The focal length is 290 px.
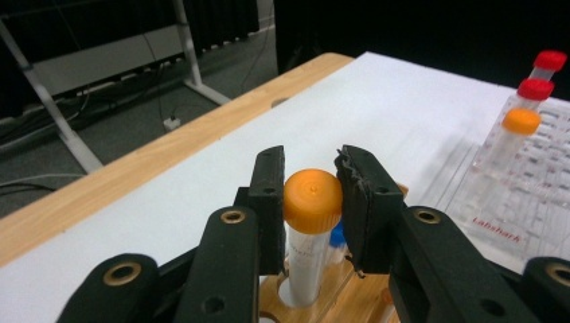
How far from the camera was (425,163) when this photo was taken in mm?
351

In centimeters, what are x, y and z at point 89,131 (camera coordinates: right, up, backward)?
(-103.1, 16.2, -152.8)

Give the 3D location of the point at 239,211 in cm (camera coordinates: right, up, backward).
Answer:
(-1.1, -1.2, -7.2)

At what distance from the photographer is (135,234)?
0.933ft

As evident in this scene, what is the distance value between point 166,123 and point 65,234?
4.411 feet

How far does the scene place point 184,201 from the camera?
0.316 metres

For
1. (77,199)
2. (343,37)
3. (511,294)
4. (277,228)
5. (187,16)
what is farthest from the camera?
(187,16)

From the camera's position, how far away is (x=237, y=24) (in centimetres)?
236.9

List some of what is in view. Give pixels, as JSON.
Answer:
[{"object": "clear plastic tube", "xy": [308, 253]}]

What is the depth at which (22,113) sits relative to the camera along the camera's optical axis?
1.631 metres

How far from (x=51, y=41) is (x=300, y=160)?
1782 millimetres

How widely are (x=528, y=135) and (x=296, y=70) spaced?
46.1cm

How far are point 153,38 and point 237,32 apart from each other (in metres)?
0.993

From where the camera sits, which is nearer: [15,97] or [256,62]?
[15,97]

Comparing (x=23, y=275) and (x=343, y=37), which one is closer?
(x=23, y=275)

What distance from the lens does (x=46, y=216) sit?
1.084 ft

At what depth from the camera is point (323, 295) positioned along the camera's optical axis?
15.0 cm

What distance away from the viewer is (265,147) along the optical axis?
0.384 m
